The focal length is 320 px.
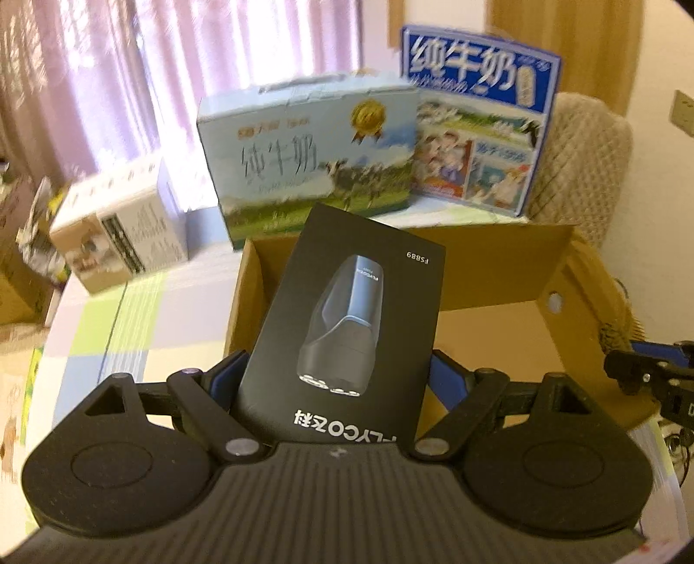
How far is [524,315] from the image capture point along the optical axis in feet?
1.146

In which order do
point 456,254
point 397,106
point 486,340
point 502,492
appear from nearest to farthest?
1. point 502,492
2. point 456,254
3. point 486,340
4. point 397,106

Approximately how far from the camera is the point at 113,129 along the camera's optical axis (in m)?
1.024

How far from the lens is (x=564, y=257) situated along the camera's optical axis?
291mm

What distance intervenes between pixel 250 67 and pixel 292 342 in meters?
1.280

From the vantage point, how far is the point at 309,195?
1.369 feet

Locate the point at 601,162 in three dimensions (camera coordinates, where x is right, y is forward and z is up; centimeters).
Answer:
(61.6, 53.3, 26.5)

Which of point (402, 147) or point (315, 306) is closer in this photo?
point (315, 306)

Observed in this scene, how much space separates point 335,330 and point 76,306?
18.80 inches

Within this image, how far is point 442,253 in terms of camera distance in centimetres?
16.8

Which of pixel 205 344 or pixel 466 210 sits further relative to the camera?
pixel 466 210

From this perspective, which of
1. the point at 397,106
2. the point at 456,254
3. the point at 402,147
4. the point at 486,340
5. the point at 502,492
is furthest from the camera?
the point at 402,147

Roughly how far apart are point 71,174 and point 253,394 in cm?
161.5

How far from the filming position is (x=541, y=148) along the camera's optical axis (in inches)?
14.89

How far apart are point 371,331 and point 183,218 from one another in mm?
449

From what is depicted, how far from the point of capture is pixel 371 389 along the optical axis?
12.7 cm

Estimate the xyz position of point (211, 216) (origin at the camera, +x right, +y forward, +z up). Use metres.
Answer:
(-0.215, 0.511, 0.101)

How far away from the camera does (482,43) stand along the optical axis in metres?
0.311

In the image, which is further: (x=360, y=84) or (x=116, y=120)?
(x=116, y=120)

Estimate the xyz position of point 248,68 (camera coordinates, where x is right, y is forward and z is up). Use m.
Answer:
(-0.351, 1.041, 0.809)

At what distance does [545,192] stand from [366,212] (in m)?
0.401

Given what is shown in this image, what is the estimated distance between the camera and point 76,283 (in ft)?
1.353

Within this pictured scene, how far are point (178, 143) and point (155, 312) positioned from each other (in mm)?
1081
